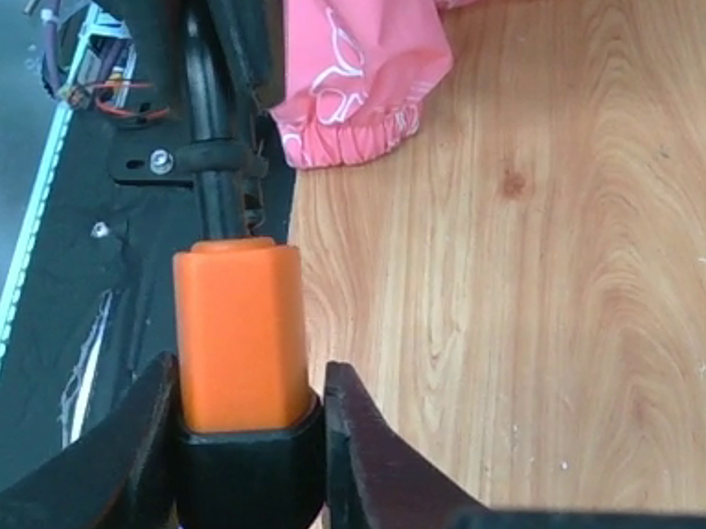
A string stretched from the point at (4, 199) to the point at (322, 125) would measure 19.7 cm.
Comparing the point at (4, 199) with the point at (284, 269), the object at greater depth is the point at (4, 199).
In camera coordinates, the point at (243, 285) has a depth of 10.9 cm.
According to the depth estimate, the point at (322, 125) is 41.0 cm from the camera.
